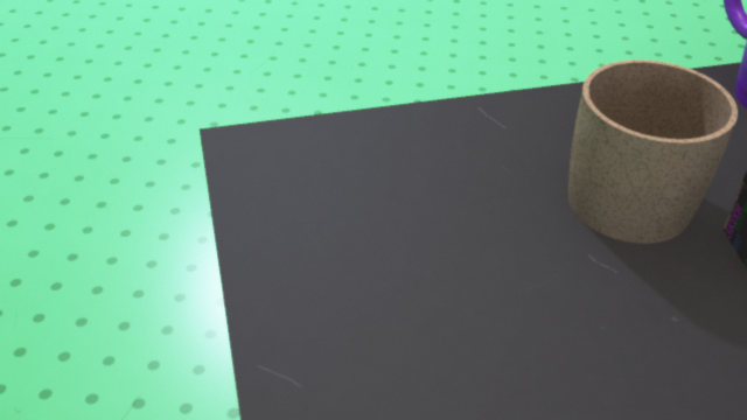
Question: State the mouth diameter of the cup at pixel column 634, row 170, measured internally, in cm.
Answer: 6 cm

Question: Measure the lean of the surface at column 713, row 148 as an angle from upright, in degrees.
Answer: 1 deg

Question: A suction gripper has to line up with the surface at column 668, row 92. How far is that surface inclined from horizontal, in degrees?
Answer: 89 deg

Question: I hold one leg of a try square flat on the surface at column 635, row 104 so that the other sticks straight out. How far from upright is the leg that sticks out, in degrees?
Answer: 88 deg

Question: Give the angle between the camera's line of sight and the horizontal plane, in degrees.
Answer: 41 deg

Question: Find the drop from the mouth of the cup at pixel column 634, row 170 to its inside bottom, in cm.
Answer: 5 cm

